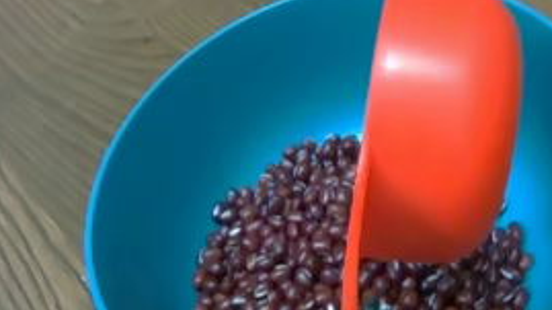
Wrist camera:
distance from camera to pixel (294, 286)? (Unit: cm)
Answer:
22.8
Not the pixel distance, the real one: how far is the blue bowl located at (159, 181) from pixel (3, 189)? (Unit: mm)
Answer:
186
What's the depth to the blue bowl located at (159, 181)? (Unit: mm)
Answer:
251
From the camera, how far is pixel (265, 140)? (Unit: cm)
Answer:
28.4
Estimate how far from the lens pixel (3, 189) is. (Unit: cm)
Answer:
40.0
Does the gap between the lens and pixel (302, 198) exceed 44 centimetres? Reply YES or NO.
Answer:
NO.
